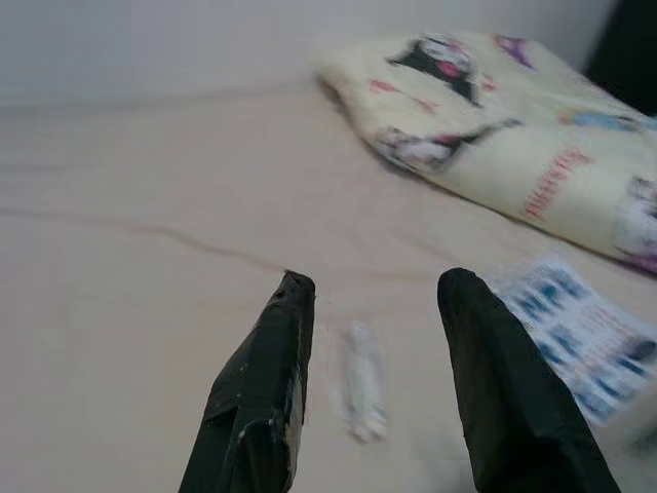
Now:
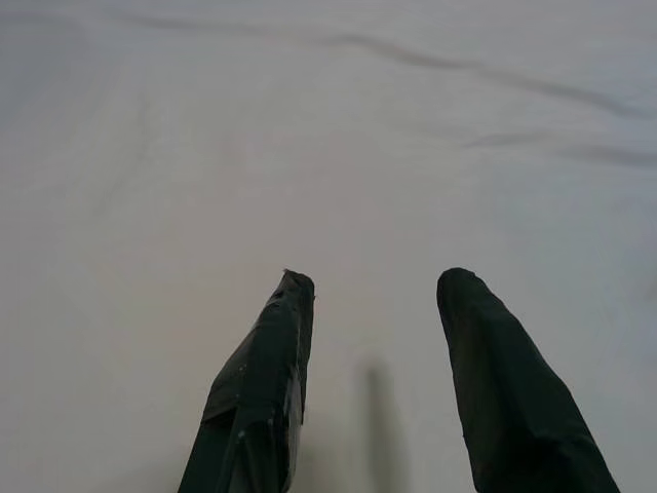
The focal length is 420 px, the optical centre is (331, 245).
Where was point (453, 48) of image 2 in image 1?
[226, 239]
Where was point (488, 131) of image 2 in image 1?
[237, 302]
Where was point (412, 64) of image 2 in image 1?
[200, 251]
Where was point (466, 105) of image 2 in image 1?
[228, 283]
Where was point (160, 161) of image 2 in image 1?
[29, 335]
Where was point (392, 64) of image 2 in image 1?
[189, 251]
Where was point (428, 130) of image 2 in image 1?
[205, 303]
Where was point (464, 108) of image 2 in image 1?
[227, 285]
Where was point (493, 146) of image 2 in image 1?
[239, 312]
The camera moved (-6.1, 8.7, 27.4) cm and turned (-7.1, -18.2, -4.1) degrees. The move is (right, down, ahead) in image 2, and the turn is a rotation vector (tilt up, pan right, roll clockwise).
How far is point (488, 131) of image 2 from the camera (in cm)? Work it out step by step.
Same point in image 1: (237, 302)
Lens distortion: small
Corrected for the turn = (237, 302) rotated by (7.1, 18.2, 4.1) degrees = (370, 247)
Disparity in x = 370 − 488 = -118 px
Pixels from centre = 370 − 331 = 39 px
Depth = (focal length × move right − pixels from centre × move ahead) ÷ disparity = (420 × (-6.1) − 39 × 27.4) ÷ (-118) = (-2562 − 1068.6) ÷ (-118) = -3630.6 ÷ (-118) = 30.8 cm
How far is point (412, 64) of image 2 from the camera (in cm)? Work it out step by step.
Same point in image 1: (200, 251)
Lens distortion: small
Corrected for the turn = (200, 251) rotated by (7.1, 18.2, 4.1) degrees = (339, 195)
Disparity in y = 195 − 64 = 131 px
Pixels from centre = 195 − 245 = -50 px
Depth = (focal length × move down − pixels from centre × move ahead) ÷ disparity = (420 × 8.7 − (-50) × 27.4) ÷ 131 = (3654 − (-1370)) ÷ 131 = 5024 ÷ 131 = 38.4 cm
